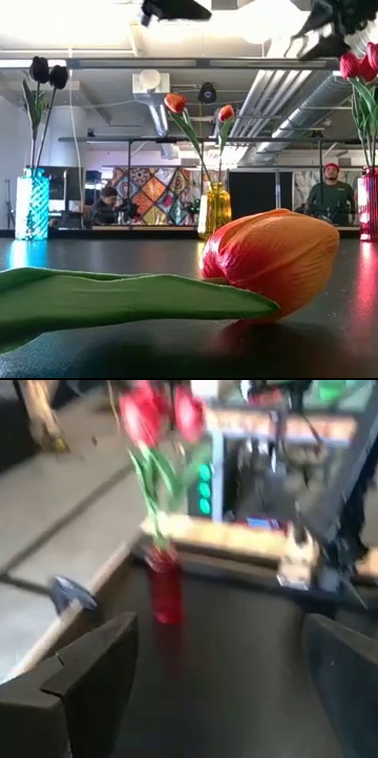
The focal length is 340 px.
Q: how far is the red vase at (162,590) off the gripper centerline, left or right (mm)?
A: Probably 59 millimetres to the left.
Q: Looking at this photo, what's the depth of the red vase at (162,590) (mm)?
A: The red vase at (162,590) sits about 507 millimetres away.
